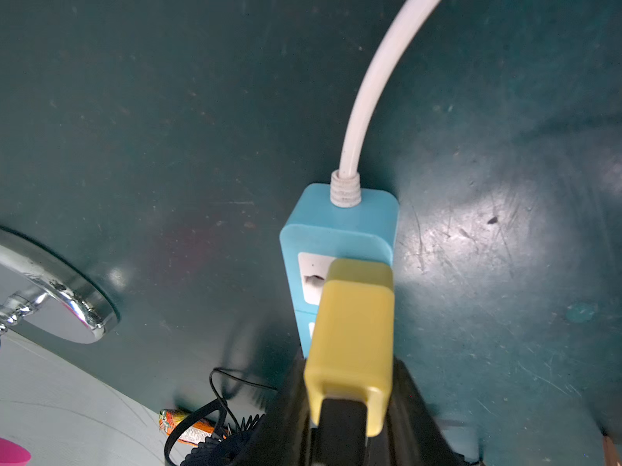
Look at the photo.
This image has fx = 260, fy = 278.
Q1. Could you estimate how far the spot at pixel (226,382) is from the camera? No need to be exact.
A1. ~34 cm

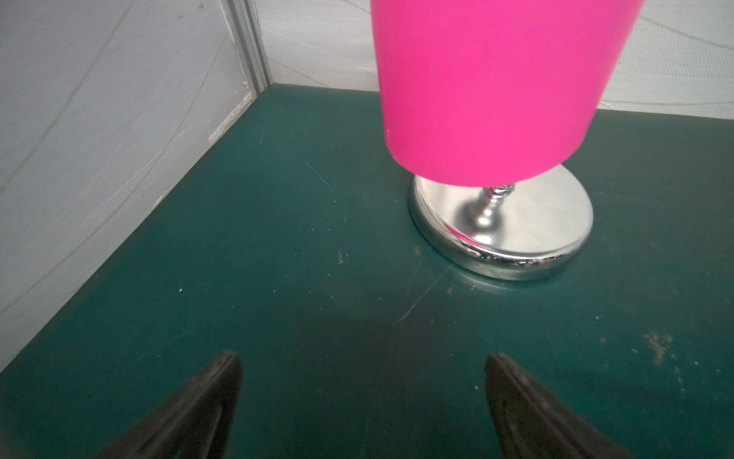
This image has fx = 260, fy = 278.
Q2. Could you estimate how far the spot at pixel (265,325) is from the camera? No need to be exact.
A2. ~17 cm

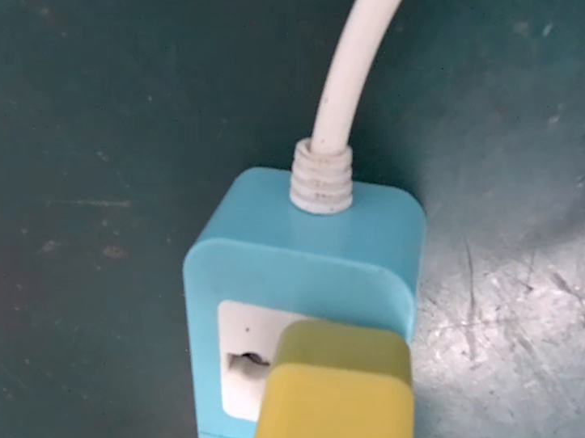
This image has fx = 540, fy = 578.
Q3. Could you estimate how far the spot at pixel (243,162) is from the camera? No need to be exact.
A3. ~14 cm

